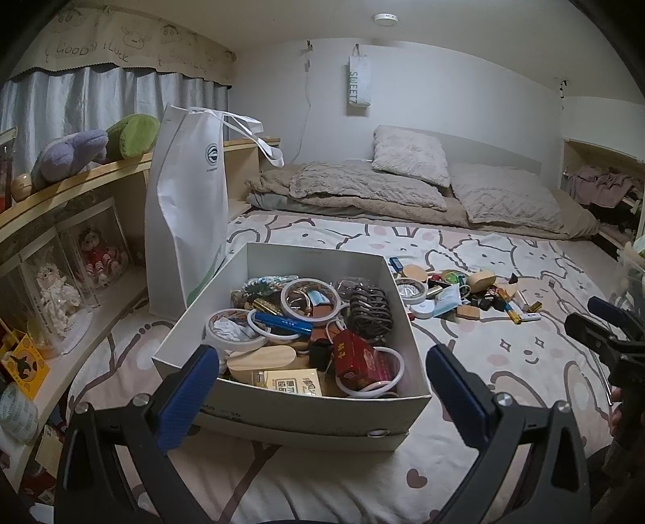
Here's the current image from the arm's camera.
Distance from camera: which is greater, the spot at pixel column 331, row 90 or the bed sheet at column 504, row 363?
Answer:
spot at pixel column 331, row 90
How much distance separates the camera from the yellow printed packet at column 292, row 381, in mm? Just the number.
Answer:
247
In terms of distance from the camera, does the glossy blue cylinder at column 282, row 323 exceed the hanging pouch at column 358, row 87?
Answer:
nope
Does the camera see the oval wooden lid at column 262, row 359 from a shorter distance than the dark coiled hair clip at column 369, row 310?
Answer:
yep
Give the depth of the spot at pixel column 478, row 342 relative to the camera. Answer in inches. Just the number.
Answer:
14.9
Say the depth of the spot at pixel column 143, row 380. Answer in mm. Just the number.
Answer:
278
